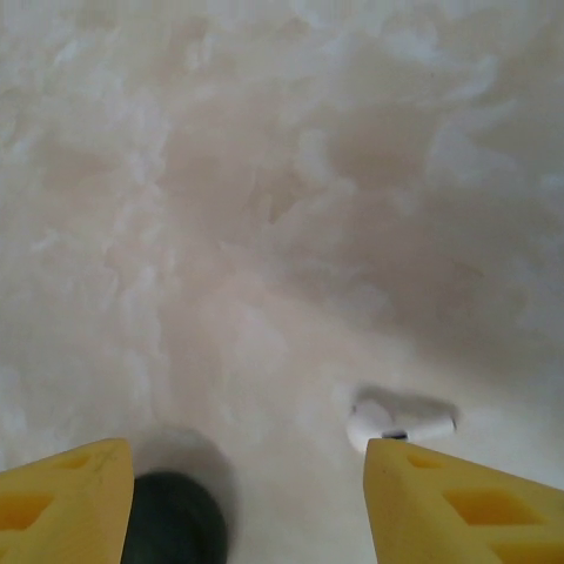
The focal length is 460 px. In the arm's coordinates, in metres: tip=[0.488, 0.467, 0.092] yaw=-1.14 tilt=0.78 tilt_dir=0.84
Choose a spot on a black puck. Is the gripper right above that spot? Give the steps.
Black puck: at (179, 517)
Where the gripper would land: (326, 437)
Error right in the image ~ -0.048 m
Error up in the image ~ -0.025 m
Image right, in the arm's axes = (cos(yaw), sin(yaw)) = (cos(-1.14), sin(-1.14)) = (0.418, -0.909)
Image up, in the arm's axes = (-sin(yaw), cos(yaw)) = (0.909, 0.418)
Move = error right * image right + error up * image up = -0.048 * (0.418, -0.909) + (-0.025) * (0.909, 0.418) = (-0.043, 0.033) m
Target = tip + move = (0.488, 0.467) + (-0.043, 0.033) = (0.445, 0.500) m
Distance to move = sqrt((-0.043)**2 + 0.033**2) = 0.054 m
Lined up (within 0.02 m)? 0.054 >= 0.02, so no
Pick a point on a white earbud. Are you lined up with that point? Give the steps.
White earbud: at (402, 420)
Where the gripper would land: (326, 437)
Error right in the image ~ 0.026 m
Error up in the image ~ 0.006 m
Image right, in the arm's axes = (cos(yaw), sin(yaw)) = (cos(-1.14), sin(-1.14)) = (0.418, -0.909)
Image up, in the arm's axes = (-sin(yaw), cos(yaw)) = (0.909, 0.418)
Move = error right * image right + error up * image up = 0.026 * (0.418, -0.909) + 0.006 * (0.909, 0.418) = (0.016, -0.021) m
Target = tip + move = (0.488, 0.467) + (0.016, -0.021) = (0.504, 0.446) m
Distance to move = sqrt(0.016**2 + (-0.021)**2) = 0.026 m
Lined up (within 0.02 m)? 0.026 >= 0.02, so no
